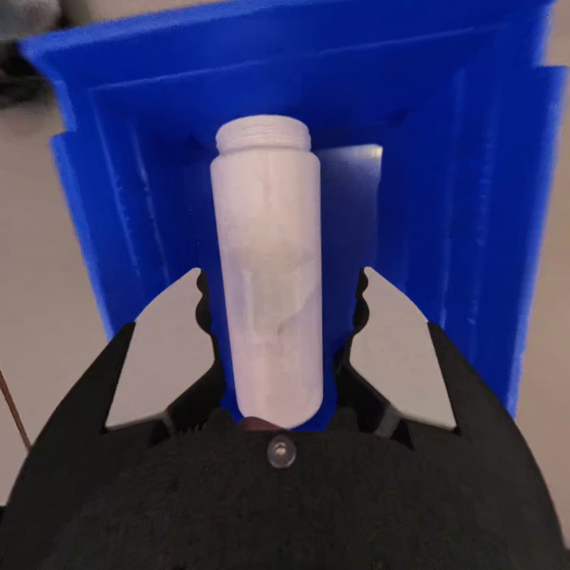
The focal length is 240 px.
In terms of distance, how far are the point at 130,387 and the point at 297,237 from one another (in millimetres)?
104

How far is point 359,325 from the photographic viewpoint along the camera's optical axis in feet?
0.327

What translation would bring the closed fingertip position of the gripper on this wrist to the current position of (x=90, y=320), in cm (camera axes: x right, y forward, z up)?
(-19.6, 9.9, -4.6)

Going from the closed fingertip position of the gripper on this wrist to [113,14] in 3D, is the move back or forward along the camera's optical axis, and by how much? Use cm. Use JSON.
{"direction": "forward", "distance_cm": 3.5}

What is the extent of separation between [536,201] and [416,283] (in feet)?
0.327

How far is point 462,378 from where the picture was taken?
0.221ft

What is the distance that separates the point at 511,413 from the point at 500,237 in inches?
3.64

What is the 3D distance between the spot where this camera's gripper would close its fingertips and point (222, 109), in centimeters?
10.6

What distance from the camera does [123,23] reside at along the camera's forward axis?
9.4 centimetres

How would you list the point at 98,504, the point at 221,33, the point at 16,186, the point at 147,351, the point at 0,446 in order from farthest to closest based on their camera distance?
1. the point at 0,446
2. the point at 16,186
3. the point at 221,33
4. the point at 147,351
5. the point at 98,504

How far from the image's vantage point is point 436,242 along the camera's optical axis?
165 millimetres

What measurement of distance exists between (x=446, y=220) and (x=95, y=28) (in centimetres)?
19.8

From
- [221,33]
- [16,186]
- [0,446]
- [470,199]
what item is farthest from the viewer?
[0,446]

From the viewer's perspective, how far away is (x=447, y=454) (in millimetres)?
52

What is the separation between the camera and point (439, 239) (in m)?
0.162

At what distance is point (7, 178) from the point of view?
0.211m

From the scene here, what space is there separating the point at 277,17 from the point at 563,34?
0.723 feet

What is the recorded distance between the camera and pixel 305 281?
0.148m

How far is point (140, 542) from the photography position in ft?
0.125

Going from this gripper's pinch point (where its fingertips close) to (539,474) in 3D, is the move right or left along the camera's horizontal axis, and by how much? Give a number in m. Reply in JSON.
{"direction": "right", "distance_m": 0.054}

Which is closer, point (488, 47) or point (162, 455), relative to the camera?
point (162, 455)

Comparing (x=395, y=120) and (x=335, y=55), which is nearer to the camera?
(x=335, y=55)

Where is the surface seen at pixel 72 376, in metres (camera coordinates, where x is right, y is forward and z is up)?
(-0.232, 0.261, -0.100)

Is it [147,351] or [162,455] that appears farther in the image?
[147,351]

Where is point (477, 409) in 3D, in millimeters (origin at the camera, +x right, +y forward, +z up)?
(48, 60, -31)

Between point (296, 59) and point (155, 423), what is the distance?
15.8cm

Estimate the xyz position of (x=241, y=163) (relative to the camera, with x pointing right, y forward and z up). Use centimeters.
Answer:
(-2.3, 12.8, 6.5)
